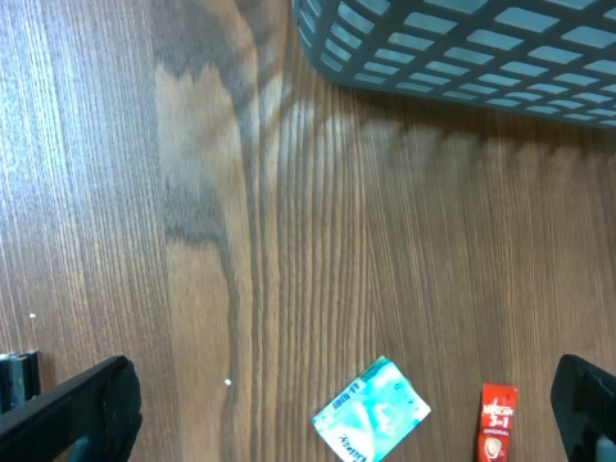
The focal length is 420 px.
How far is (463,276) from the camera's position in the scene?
34.8 cm

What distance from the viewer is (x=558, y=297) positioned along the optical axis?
0.365 metres

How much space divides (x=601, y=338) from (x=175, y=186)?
404 mm

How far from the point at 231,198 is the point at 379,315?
0.148 m

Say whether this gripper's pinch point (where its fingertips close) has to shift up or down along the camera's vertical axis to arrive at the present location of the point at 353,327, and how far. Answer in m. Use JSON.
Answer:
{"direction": "down", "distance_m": 0.043}

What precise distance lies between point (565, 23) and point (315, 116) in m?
0.191

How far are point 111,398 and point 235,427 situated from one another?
248 mm

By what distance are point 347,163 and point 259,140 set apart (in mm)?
70

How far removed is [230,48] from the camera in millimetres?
319

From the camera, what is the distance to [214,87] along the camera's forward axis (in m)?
0.316

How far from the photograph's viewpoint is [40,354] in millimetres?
291

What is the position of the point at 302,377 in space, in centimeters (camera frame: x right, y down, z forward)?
(-0.4, 11.3, 32.2)

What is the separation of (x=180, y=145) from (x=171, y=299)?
0.364 feet

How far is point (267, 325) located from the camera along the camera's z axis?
31.8 centimetres

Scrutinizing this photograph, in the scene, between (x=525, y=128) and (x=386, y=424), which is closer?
(x=386, y=424)

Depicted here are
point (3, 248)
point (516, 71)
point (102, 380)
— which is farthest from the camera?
point (3, 248)

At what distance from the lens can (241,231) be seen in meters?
0.317

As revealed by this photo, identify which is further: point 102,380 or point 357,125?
point 357,125

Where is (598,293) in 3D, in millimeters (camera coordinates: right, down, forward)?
(279, 60, 373)

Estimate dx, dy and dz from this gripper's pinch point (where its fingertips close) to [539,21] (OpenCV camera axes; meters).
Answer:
(0.092, -0.125, 0.075)

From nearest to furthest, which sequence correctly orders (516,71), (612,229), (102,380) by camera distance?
(102,380), (516,71), (612,229)

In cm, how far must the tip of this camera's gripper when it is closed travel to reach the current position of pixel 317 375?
24.2

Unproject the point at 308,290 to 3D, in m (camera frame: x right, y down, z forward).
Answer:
(0.001, 0.046, 0.324)

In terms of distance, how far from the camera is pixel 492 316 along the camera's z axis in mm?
352

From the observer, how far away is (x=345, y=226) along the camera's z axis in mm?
331

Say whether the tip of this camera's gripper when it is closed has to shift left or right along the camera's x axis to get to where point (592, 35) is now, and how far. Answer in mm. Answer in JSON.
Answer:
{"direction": "right", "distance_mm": 120}

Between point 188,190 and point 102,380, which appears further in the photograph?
point 188,190
